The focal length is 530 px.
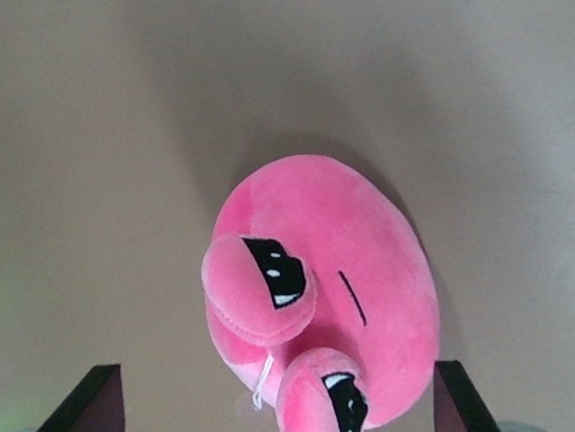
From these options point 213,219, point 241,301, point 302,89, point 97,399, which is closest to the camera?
point 97,399

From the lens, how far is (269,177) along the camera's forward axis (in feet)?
1.167

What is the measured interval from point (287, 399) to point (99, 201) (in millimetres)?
337

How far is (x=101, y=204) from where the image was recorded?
52.1 cm

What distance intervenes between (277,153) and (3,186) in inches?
12.53

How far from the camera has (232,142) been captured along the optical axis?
0.459 m

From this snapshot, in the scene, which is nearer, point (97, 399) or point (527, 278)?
point (97, 399)

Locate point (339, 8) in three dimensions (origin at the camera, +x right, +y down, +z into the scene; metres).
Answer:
(0.042, -0.166, 0.410)

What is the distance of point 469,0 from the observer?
1.220 feet

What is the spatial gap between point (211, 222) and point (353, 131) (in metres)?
0.152

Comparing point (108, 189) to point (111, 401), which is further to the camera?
point (108, 189)

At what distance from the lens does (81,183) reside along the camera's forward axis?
1.733 feet

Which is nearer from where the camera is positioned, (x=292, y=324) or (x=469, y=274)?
(x=292, y=324)

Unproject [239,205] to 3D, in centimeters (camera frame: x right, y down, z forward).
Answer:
(-3.1, -0.7, 35.5)

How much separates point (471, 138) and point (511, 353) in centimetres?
16.1

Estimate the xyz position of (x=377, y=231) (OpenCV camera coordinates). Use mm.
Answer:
(55, 9, 324)

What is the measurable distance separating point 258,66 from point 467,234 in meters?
0.219

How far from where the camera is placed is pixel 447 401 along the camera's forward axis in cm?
13.4

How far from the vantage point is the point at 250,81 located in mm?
447

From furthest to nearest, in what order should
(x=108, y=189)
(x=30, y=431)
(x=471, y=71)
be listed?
1. (x=30, y=431)
2. (x=108, y=189)
3. (x=471, y=71)

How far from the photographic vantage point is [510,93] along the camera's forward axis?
0.368m

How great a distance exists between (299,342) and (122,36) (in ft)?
1.164

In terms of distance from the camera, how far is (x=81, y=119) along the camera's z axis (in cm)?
52.1
